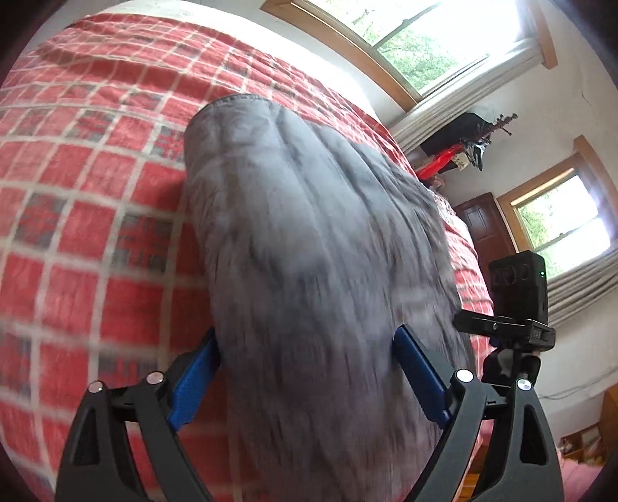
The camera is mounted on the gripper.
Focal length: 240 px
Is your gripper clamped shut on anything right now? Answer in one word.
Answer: No
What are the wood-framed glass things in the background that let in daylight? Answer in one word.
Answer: Windows
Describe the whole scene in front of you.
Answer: A fuzzy grey piece of fabric lies on a red checked cover, with your open gripper's two blue-tipped fingers reaching toward it. Behind it is a pale-walled room with wood-framed windows, curtains, a dark brown door and some black and red items hanging up. A black device is at the right side of the view.
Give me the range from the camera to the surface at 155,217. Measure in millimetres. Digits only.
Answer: 146
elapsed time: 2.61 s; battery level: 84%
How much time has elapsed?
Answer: The elapsed time is 2.61 s.
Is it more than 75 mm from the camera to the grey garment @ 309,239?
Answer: yes
